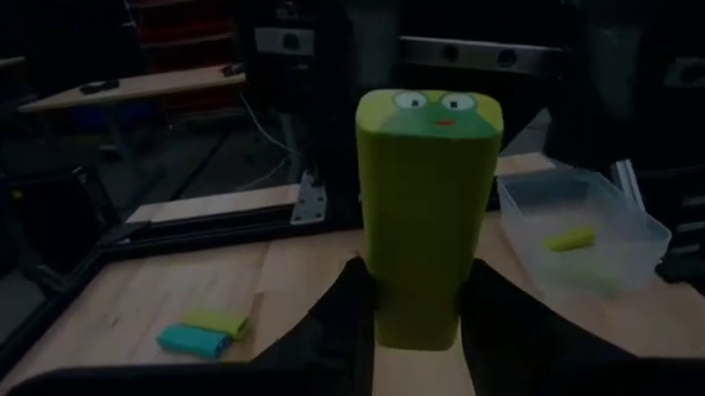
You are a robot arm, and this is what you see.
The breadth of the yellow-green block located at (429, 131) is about 0.024 meters.
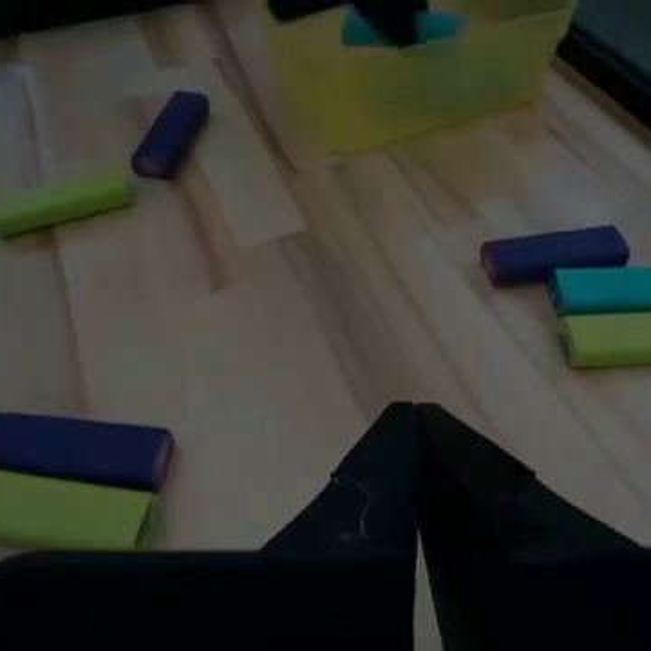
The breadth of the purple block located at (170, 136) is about 0.028 meters.
